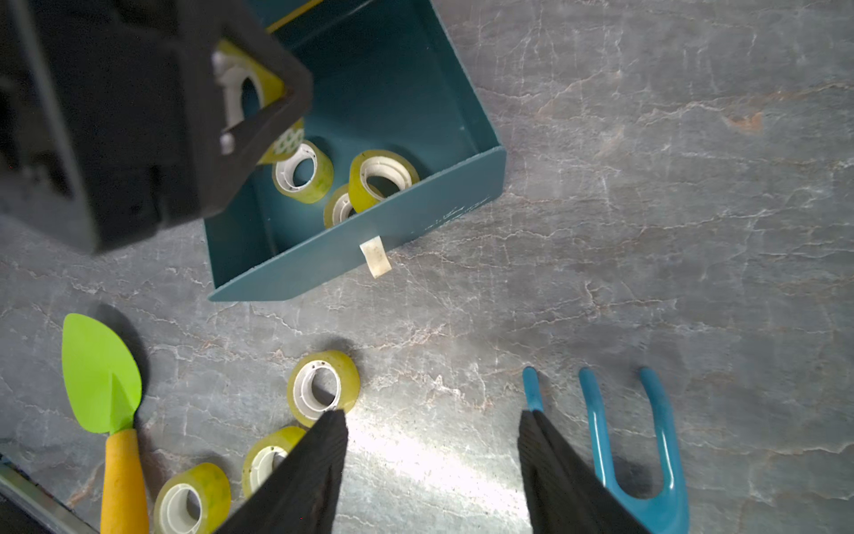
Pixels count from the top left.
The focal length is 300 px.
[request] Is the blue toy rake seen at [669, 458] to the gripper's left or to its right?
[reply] To center on the blue toy rake seen at [669, 458], the arm must translate right.
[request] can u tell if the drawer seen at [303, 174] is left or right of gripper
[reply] To line up with the drawer seen at [303, 174], the gripper must shift left.
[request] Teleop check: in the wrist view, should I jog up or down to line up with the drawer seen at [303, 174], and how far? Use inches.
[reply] In the wrist view, the vertical jog that puts the tool tip in line with the drawer seen at [303, 174] is 1.5 in up.
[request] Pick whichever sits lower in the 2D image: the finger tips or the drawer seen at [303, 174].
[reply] In the 2D image, the finger tips appear lower than the drawer seen at [303, 174].
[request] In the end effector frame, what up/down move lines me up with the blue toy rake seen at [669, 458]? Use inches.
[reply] To line the gripper up with the blue toy rake seen at [669, 458] in its own frame, it must move 2.5 in down.
